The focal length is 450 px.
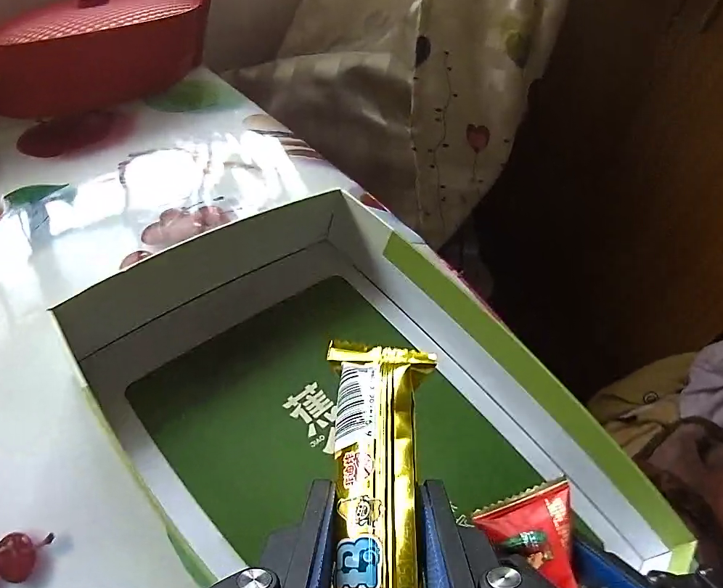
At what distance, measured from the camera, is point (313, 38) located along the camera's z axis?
595 millimetres

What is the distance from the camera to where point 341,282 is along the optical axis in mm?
225

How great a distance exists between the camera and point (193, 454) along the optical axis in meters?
0.147

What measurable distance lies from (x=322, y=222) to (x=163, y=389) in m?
0.114

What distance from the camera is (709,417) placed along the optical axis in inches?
24.33

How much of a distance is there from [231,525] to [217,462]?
0.024 meters

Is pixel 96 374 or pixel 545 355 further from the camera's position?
pixel 545 355

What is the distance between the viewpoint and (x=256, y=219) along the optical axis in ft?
0.629

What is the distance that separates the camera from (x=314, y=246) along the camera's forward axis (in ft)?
0.770

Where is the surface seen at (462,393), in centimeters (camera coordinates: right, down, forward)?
(4.6, 4.5, 19.7)

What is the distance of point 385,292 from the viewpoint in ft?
0.736

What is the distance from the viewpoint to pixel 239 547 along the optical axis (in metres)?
0.128

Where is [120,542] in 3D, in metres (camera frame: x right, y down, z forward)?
(-0.084, 0.080, 0.118)

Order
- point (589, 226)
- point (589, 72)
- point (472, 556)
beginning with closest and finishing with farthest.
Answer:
point (472, 556) < point (589, 72) < point (589, 226)

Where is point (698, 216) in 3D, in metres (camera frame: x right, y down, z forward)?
(0.598, -0.173, 0.632)

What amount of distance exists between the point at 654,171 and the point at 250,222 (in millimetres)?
767

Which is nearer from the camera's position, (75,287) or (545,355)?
(75,287)

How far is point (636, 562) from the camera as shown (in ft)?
0.513

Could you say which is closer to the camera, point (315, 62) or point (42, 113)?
point (42, 113)

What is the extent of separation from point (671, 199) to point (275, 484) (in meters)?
0.821

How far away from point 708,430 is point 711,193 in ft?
1.375

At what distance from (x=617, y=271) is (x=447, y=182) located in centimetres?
43.5

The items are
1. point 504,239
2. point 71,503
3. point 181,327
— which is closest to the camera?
point 71,503
